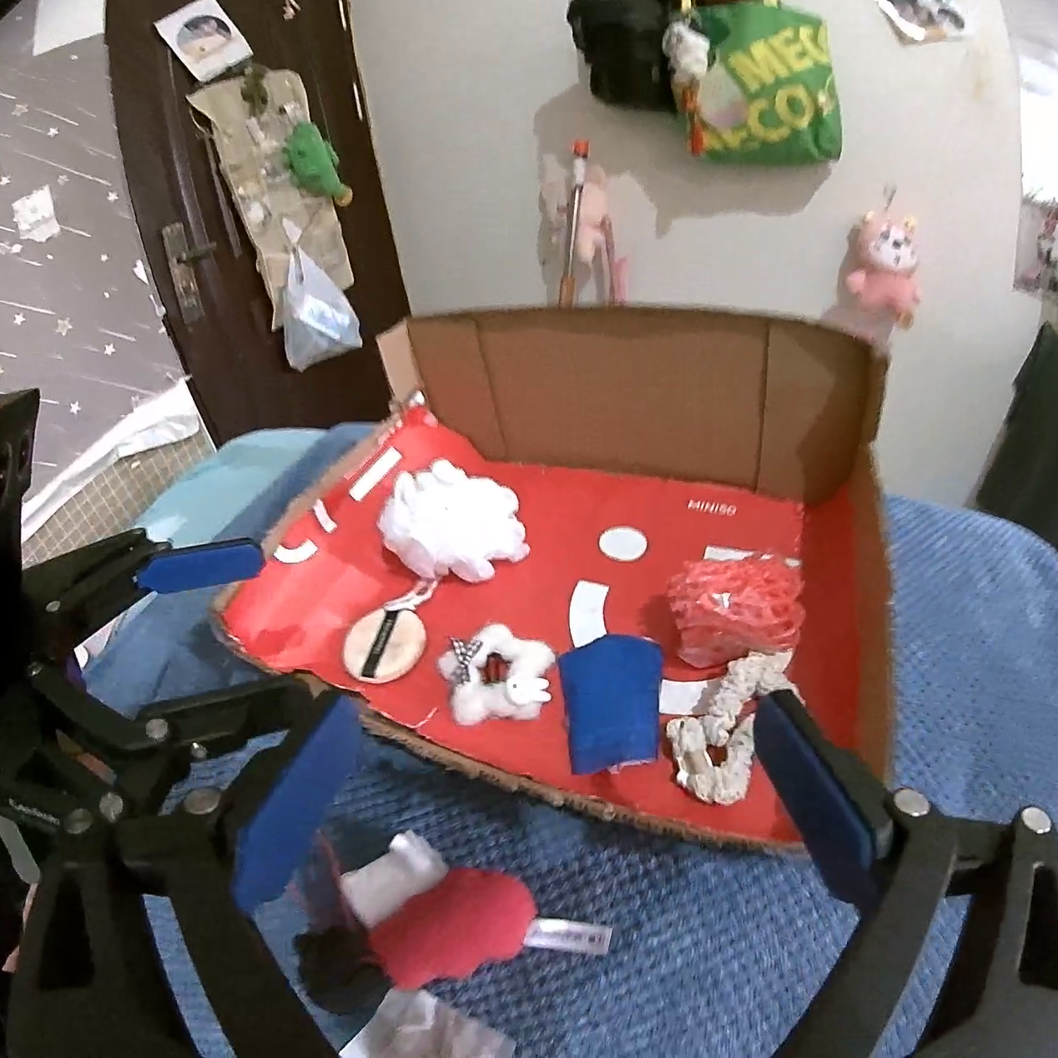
[request] Is the blue fabric pouch @ [611, 679] nearer to the camera than the blue blanket @ [727, 943], or the other way round?
[reply] blue blanket
[request] I'm wondering whether the blue fabric pouch @ [611, 679] is less wide than 110 mm. Return a boolean.
[reply] True
[request] Next, the distance between the blue blanket @ [727, 943] and the blue fabric pouch @ [611, 679]. In millimeters, please. Number only.
[reply] 142
[request] Find the distance between the cardboard box @ [759, 404] and the camera. In millimeters, please. Number only.
[reply] 313
